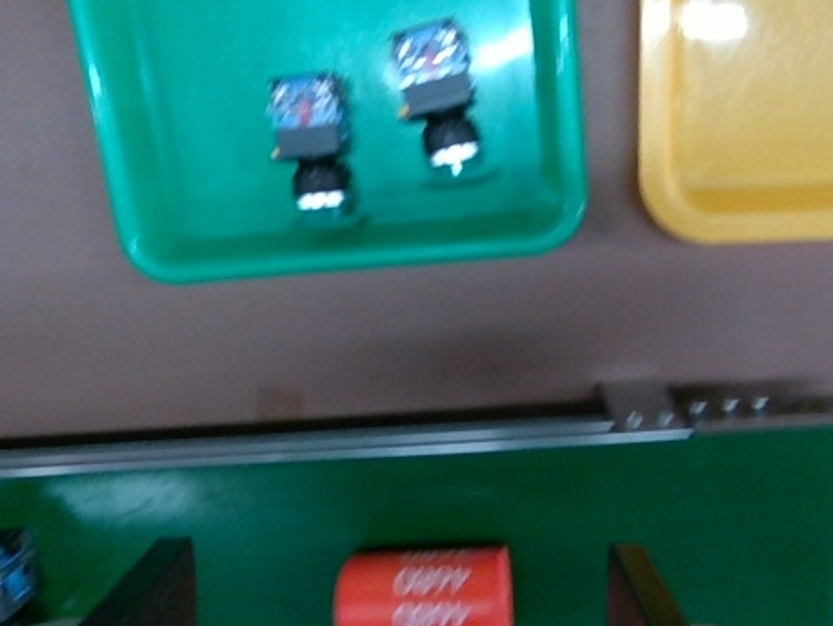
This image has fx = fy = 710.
Along the horizontal axis, is the yellow tray located at [832, 93] right of the end effector? (yes/no)
Yes.
Considering only up and down in the image, which one takes the gripper toward the yellow tray located at [832, 93]?
Up.
